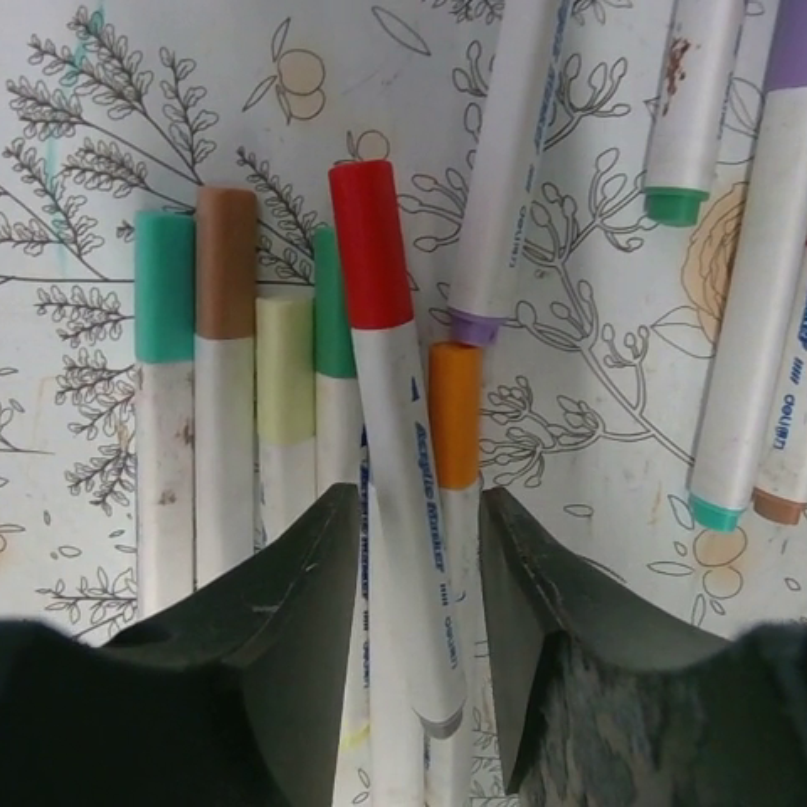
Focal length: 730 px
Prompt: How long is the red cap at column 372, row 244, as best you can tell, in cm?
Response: 3.0 cm

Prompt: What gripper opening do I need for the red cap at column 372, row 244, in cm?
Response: 1.2 cm

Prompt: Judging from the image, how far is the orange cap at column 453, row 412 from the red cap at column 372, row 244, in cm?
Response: 4.0 cm

